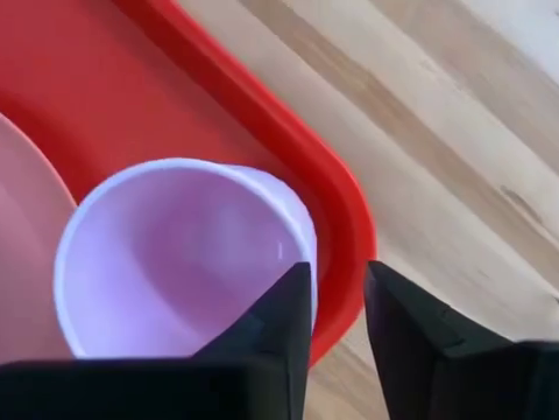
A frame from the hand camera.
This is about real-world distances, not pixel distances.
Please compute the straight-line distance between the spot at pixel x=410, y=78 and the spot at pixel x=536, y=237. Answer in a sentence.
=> Between the spot at pixel x=410, y=78 and the spot at pixel x=536, y=237, the distance is 110 millimeters.
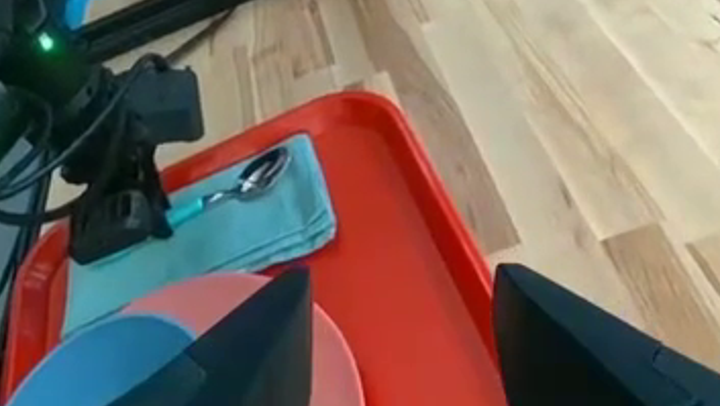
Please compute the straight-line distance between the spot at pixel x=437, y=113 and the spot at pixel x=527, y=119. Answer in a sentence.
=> Between the spot at pixel x=437, y=113 and the spot at pixel x=527, y=119, the distance is 74 millimeters.
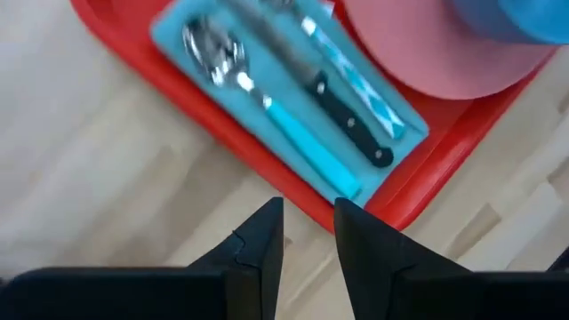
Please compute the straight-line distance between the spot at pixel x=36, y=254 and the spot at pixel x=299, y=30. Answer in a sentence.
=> Between the spot at pixel x=36, y=254 and the spot at pixel x=299, y=30, the distance is 285 millimeters.
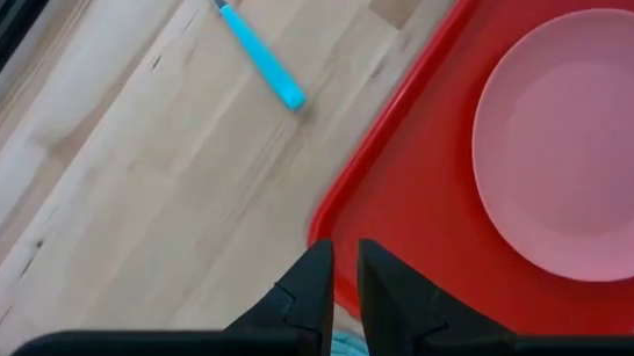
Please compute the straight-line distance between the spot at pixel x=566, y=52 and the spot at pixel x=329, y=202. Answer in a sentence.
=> Between the spot at pixel x=566, y=52 and the spot at pixel x=329, y=202, the distance is 268 millimeters.
